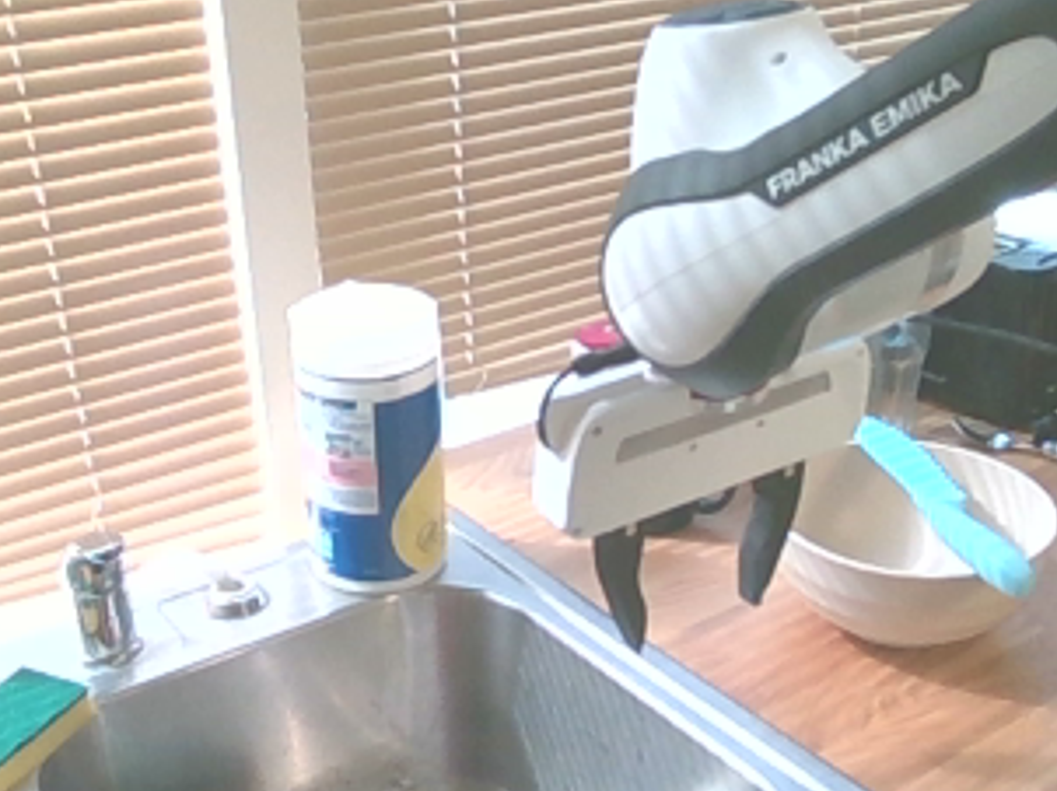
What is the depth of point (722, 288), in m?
0.526
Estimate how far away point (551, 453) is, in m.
0.700
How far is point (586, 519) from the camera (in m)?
0.708
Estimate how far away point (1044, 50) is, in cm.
41.9
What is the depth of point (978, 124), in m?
0.439
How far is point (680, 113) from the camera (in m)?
0.632
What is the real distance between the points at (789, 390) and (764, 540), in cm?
9.8
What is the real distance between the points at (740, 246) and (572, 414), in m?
0.188
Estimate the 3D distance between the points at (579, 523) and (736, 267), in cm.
22.1
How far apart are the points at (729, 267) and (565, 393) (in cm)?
17.8
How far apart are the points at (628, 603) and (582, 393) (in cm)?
13.7
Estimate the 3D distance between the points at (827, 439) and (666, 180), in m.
0.281
